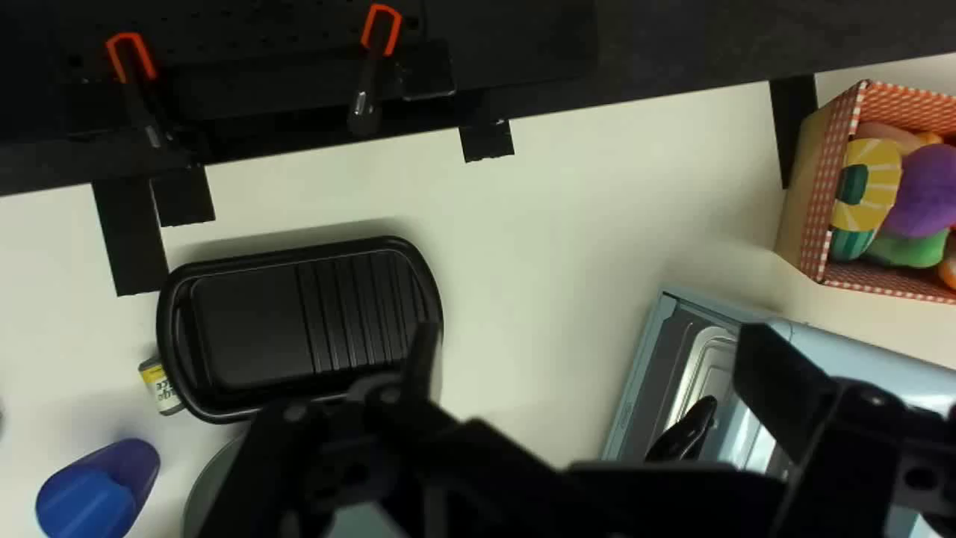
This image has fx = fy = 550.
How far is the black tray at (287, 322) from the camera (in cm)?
50.0
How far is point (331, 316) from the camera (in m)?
0.542
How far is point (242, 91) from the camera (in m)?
0.486
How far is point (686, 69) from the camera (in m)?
0.557
